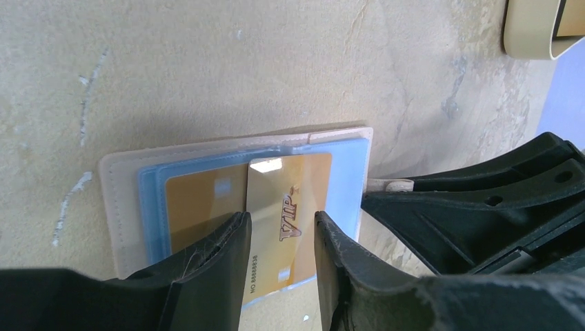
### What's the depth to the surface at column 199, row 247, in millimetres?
95 mm

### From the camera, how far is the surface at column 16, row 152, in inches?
3.8 in

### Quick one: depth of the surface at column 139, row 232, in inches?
5.0 in

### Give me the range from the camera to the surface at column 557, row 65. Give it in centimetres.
47.1 cm

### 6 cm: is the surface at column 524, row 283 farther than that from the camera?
Nope

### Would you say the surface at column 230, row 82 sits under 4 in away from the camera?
Nope

